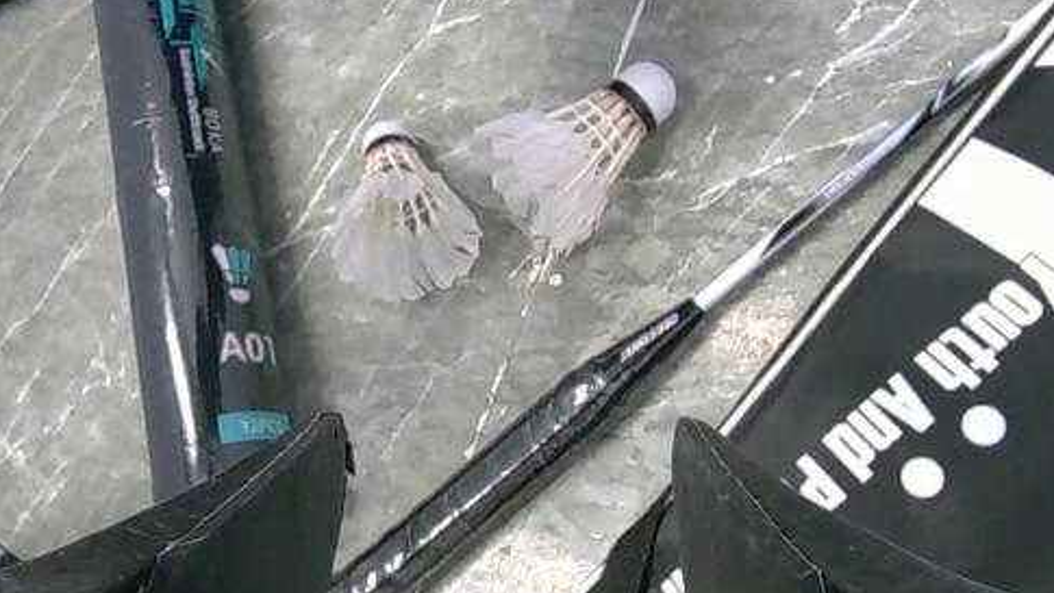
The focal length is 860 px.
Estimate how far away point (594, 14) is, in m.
0.392
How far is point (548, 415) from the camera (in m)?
0.339
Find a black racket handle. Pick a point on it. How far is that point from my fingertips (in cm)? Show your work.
Where the fingertips would meet: at (505, 438), depth ≈ 14.9 cm
Black racket handle: at (416, 552), depth ≈ 35.2 cm
Forward = object depth − fingertip depth = 35.2 − 14.9 = 20.3 cm
Right of the fingertips ≈ -4.4 cm
Down from the fingertips ≈ 7.2 cm
Distance = √(forward² + right² + down²) = √(20.3² + (-4.4)² + 7.2²) = 22.0 cm
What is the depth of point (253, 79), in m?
0.485
